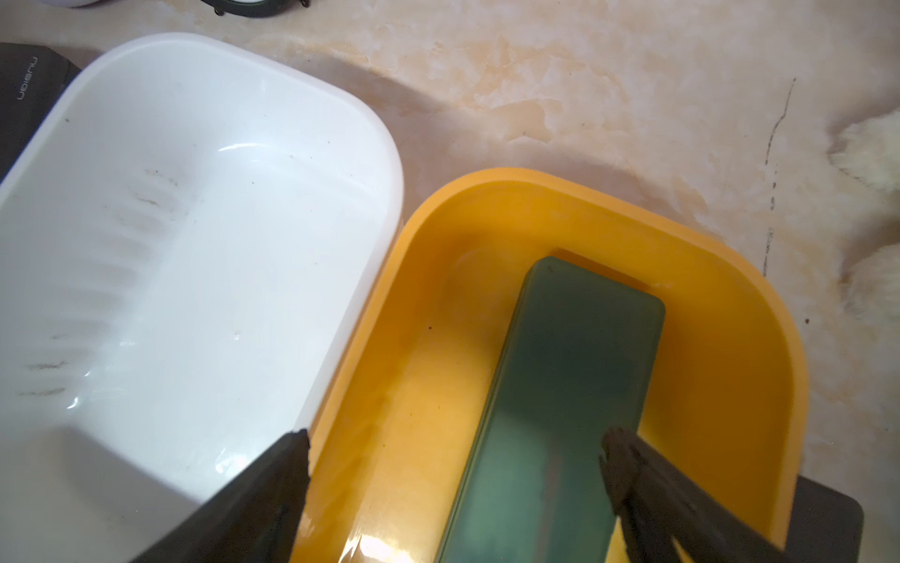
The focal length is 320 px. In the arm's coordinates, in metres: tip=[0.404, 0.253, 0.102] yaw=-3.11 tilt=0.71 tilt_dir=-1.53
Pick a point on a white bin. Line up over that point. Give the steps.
White bin: pixel (341, 111)
Spot straight below the gripper: (455, 414)
Gap right in the picture ≈ -0.055 m
Gap up in the picture ≈ 0.133 m
Picture right, in the arm's axes = (cos(yaw), sin(yaw)) = (cos(-3.11), sin(-3.11)) = (-1.000, -0.032)
Picture up, in the arm's axes = (-sin(yaw), cos(yaw)) = (0.032, -1.000)
Move = gap right × picture right + gap up × picture up = -0.055 × (-1.000, -0.032) + 0.133 × (0.032, -1.000) = (0.059, -0.131) m
New position = tip + move = (0.404, 0.253) + (0.059, -0.131) = (0.463, 0.122) m
Distance to move = √(0.059² + (-0.131)²) = 0.144 m
Lined up to begin with (within 0.02 m)? 0.144 ≥ 0.02, so no
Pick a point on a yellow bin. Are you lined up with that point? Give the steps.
Yellow bin: pixel (730, 272)
Spot straight below the gripper: (455, 414)
Gap right in the picture ≈ 0.112 m
Gap up in the picture ≈ 0.059 m
Picture right, in the arm's axes = (cos(yaw), sin(yaw)) = (cos(-3.11), sin(-3.11)) = (-1.000, -0.032)
Picture up, in the arm's axes = (-sin(yaw), cos(yaw)) = (0.032, -1.000)
Move = gap right × picture right + gap up × picture up = 0.112 × (-1.000, -0.032) + 0.059 × (0.032, -1.000) = (-0.110, -0.063) m
New position = tip + move = (0.404, 0.253) + (-0.110, -0.063) = (0.294, 0.190) m
Distance to move = √((-0.110)² + (-0.063)²) = 0.127 m
Lined up (within 0.02 m)? 0.127 ≥ 0.02, so no
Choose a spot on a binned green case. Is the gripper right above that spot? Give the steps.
Binned green case: pixel (559, 415)
Spot straight below the gripper: (455, 414)
Gap right in the picture ≈ 0.050 m
Gap up in the picture ≈ 0.003 m
Picture right, in the arm's axes = (cos(yaw), sin(yaw)) = (cos(-3.11), sin(-3.11)) = (-1.000, -0.032)
Picture up, in the arm's axes = (-sin(yaw), cos(yaw)) = (0.032, -1.000)
Move = gap right × picture right + gap up × picture up = 0.050 × (-1.000, -0.032) + 0.003 × (0.032, -1.000) = (-0.050, -0.005) m
New position = tip + move = (0.404, 0.253) + (-0.050, -0.005) = (0.354, 0.248) m
Distance to move = √((-0.050)² + (-0.005)²) = 0.050 m
Lined up (within 0.02 m)? 0.050 ≥ 0.02, so no
